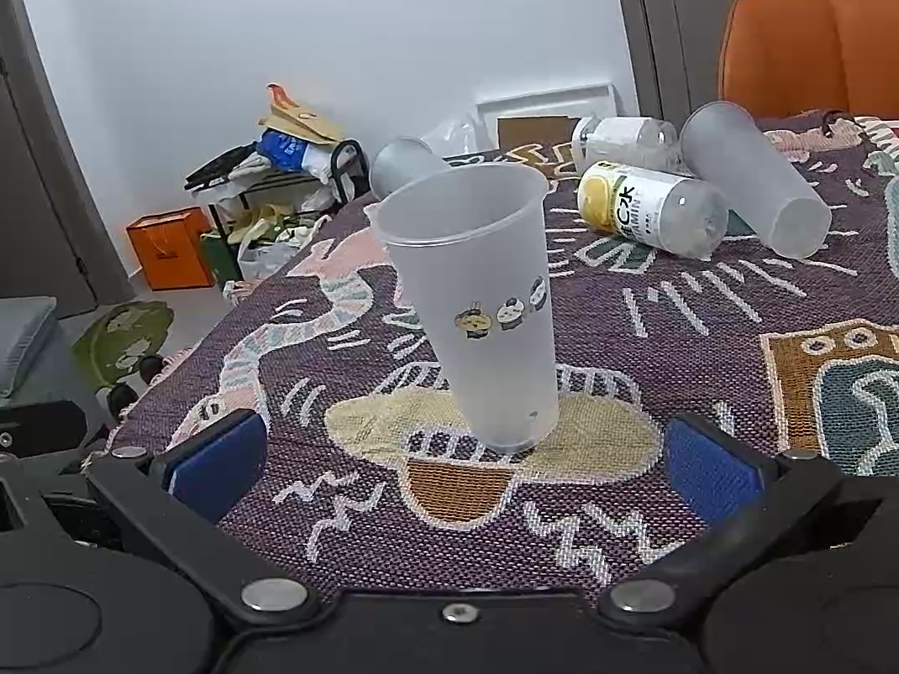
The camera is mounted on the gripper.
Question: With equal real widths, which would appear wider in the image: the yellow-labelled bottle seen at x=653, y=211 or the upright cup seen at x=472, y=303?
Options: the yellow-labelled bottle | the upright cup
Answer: the upright cup

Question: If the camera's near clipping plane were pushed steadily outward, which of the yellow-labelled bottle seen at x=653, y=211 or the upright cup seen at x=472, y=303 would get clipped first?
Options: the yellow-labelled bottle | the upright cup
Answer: the upright cup

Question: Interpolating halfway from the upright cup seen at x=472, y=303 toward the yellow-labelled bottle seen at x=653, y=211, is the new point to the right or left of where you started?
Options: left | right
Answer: right

